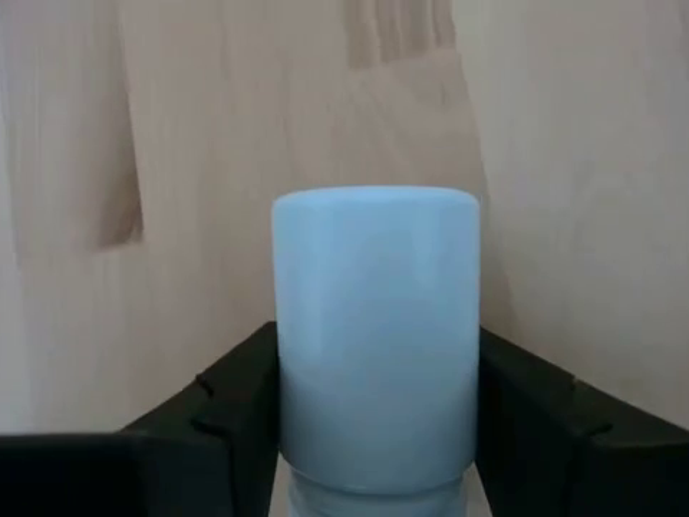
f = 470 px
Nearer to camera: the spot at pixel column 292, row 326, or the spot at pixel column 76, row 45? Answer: spot at pixel column 292, row 326
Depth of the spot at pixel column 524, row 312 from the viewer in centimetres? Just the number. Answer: 10.0
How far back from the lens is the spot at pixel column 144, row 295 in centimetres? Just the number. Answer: 10.9
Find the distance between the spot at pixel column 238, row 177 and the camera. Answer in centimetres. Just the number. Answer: 11.0
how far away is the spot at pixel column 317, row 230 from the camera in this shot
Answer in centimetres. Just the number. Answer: 7.4
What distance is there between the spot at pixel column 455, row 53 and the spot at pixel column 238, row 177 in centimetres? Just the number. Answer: 5.7
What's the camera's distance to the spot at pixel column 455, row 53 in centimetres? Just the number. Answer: 10.5
